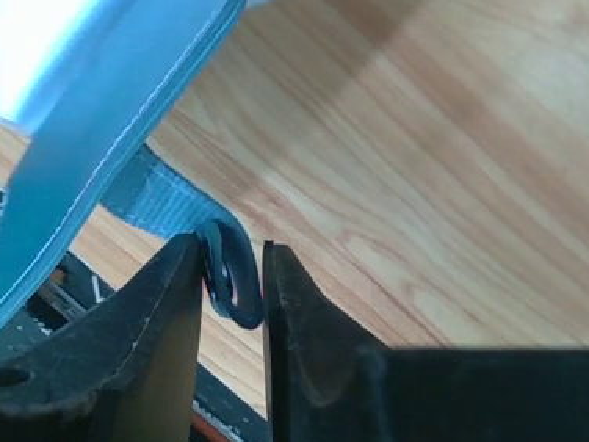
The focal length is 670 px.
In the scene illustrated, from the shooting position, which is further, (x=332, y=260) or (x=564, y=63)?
(x=332, y=260)

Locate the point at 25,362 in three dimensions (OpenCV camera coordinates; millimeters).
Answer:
(-32, 17, 79)

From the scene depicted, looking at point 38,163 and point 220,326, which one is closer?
point 38,163

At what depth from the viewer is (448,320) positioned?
207 millimetres

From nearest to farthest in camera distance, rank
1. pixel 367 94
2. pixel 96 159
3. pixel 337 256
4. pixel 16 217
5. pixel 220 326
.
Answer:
1. pixel 96 159
2. pixel 16 217
3. pixel 367 94
4. pixel 337 256
5. pixel 220 326

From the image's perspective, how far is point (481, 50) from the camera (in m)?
0.17

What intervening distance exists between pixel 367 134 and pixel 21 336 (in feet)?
0.52

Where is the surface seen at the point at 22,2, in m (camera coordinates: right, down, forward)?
(-0.076, -0.061, 0.180)

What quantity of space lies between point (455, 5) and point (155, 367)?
123 mm

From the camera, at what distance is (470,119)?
7.14 inches

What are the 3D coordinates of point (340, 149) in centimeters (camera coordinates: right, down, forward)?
(1.3, -2.1, 19.4)

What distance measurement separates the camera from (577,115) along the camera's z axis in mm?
174

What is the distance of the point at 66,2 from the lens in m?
0.18

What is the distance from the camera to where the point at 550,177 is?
18.2 centimetres

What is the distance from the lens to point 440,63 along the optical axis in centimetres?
17.7

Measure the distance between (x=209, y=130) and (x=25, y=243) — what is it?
7.1 centimetres

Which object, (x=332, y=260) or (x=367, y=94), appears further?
(x=332, y=260)

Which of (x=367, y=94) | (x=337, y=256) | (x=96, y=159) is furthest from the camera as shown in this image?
(x=337, y=256)

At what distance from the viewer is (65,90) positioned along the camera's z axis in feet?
0.60

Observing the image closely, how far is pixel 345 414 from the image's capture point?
0.04m

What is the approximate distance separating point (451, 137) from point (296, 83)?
4.5 cm

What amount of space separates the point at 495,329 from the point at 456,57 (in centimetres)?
8.1

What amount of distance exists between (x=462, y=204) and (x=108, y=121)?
102 millimetres
